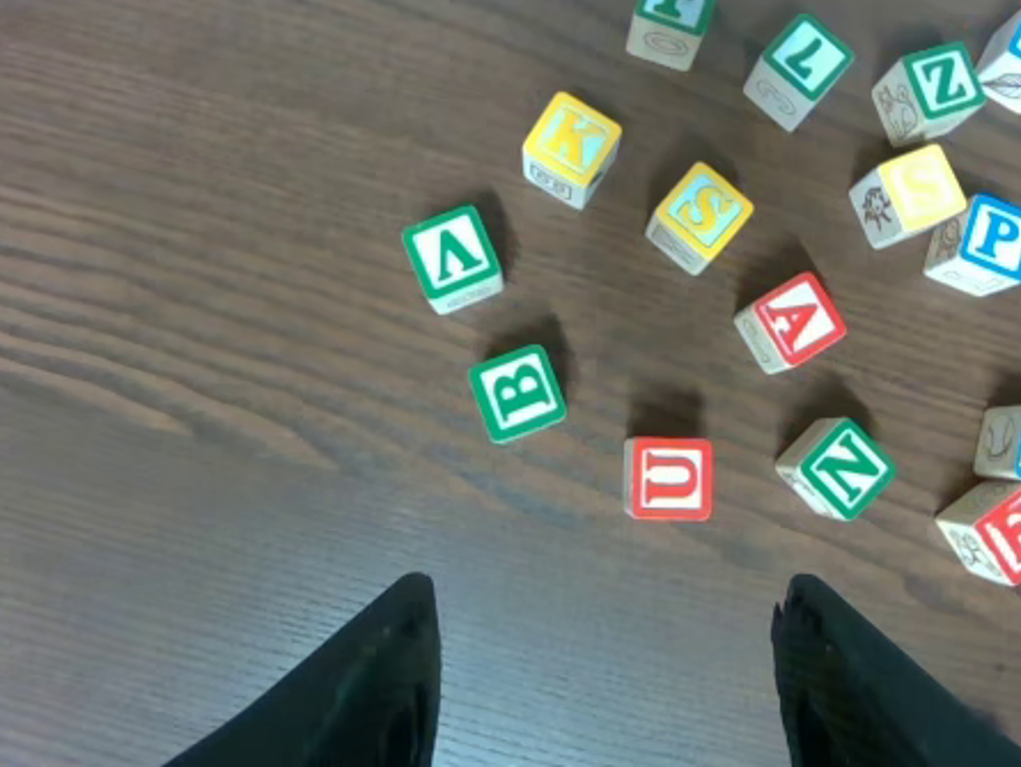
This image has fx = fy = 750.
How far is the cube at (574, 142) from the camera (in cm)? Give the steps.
True span: about 3.6 cm
Endpoints: (546, 189), (594, 110)
Span in pixels = sqrt((594 - 546)^2 + (189 - 110)^2) = 92 px
Depth = focal length * true span / span in pixels = 750 * 3.6 / 92 = 29.3 cm
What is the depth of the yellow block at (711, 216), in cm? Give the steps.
True span: about 3.0 cm
Endpoints: (676, 186), (733, 235)
Span in pixels = sqrt((733 - 676)^2 + (235 - 186)^2) = 75 px
Depth = focal length * true span / span in pixels = 750 * 3.0 / 75 = 30.0 cm
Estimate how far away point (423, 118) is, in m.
0.322
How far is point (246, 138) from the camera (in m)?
0.314
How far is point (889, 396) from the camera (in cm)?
32.4
